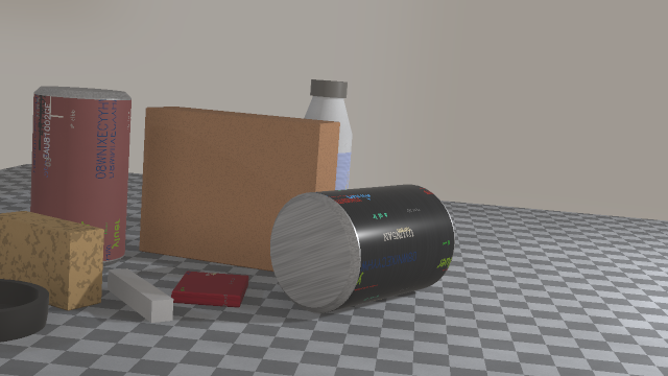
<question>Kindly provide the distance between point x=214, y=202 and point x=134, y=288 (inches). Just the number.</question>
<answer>6</answer>
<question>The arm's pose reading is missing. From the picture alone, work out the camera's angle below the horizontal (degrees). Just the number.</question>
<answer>8</answer>
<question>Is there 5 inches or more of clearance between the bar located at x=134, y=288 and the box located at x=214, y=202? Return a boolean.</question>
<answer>False</answer>
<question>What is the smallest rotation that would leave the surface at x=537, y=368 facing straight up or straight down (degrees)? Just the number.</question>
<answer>0</answer>
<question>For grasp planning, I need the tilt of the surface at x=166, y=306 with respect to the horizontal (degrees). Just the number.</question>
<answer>90</answer>
